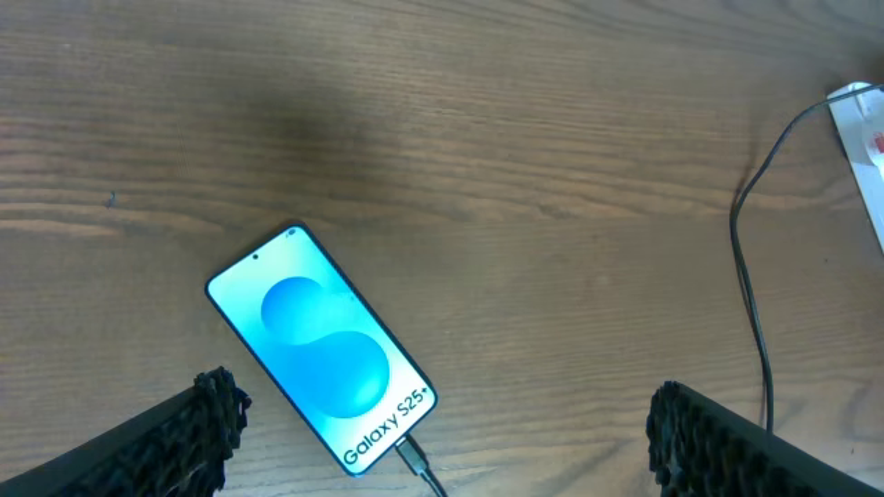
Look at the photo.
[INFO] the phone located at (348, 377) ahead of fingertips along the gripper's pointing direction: 6 in
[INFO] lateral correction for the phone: Left
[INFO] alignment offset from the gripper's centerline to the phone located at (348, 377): 2 in left, then 5 in down
